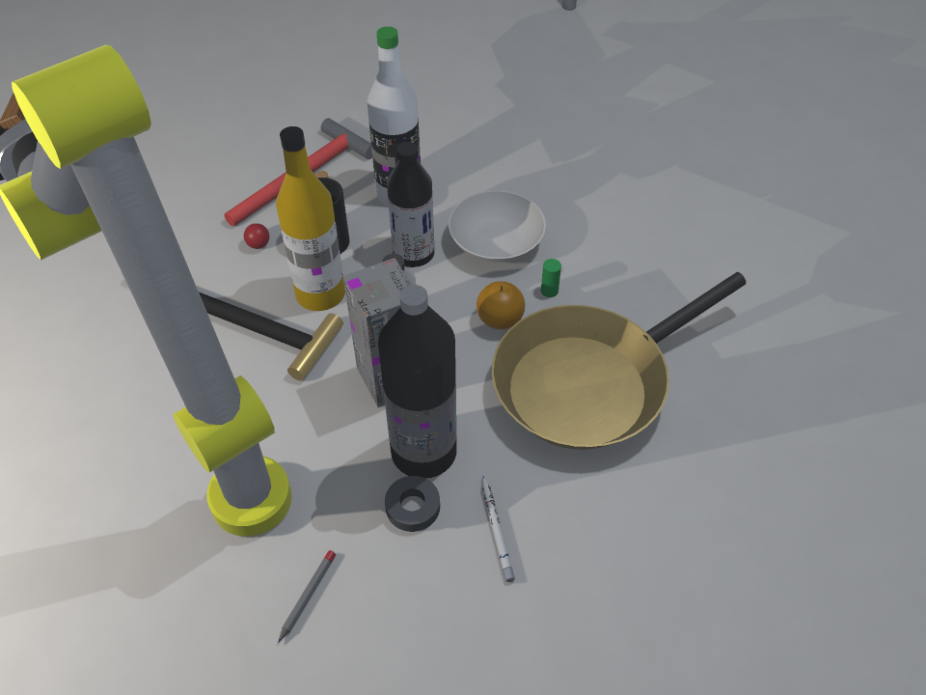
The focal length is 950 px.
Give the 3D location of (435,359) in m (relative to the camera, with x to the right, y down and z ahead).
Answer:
(-0.031, 0.013, 1.059)

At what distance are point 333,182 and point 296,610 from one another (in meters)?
0.65

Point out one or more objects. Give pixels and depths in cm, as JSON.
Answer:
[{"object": "pan", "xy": [589, 371], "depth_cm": 134.3}]

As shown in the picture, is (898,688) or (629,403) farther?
(629,403)

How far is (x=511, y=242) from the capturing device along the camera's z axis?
1500mm

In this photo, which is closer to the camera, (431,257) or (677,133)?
(431,257)

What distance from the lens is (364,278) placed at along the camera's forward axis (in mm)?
1198

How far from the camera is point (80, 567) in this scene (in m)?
1.17

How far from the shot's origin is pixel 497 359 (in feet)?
4.30

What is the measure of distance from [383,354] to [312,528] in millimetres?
272

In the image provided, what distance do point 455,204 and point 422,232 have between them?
16.0 centimetres

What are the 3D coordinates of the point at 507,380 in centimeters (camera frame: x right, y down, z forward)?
(6.2, 4.6, 132.4)

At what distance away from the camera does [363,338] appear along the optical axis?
1.23m

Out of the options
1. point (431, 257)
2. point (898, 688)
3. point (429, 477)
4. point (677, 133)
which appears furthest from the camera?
point (677, 133)

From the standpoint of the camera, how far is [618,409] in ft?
4.27

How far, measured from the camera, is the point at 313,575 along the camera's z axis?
3.762 feet

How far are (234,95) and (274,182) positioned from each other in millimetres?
288

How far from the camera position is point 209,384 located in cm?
100.5
